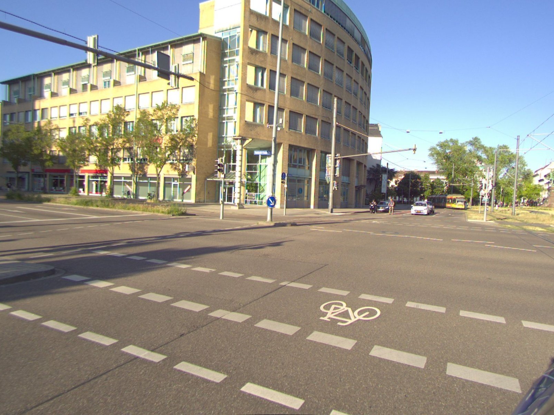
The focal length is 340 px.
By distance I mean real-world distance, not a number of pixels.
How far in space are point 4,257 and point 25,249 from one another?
1.22 m

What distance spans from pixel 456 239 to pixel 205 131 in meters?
34.9

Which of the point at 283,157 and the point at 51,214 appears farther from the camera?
the point at 283,157

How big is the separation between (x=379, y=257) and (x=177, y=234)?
7045 mm

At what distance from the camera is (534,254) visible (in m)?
9.97

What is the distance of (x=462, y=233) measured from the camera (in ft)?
49.8

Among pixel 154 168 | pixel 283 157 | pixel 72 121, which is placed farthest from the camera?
pixel 72 121

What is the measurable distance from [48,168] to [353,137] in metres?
50.3

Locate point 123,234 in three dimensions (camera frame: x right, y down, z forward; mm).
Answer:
(-5220, 886, 11690)

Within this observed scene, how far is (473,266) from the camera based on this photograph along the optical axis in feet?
25.8

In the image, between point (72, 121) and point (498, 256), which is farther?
point (72, 121)

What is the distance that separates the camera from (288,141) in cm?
3692

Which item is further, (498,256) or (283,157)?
(283,157)

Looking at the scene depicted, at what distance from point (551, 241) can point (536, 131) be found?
17985 mm

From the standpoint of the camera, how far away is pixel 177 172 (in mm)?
43060

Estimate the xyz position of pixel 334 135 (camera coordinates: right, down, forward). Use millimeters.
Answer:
(5938, -7217, 35563)

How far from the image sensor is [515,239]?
13676 mm

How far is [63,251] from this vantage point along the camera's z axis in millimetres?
8523

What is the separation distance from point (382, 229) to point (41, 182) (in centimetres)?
6318

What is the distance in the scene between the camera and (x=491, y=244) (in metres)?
11.9

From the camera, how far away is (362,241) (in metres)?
11.5

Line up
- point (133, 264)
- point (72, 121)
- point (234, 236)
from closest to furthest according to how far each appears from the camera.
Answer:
1. point (133, 264)
2. point (234, 236)
3. point (72, 121)

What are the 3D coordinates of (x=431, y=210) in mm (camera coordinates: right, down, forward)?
(18031, 294, 40076)
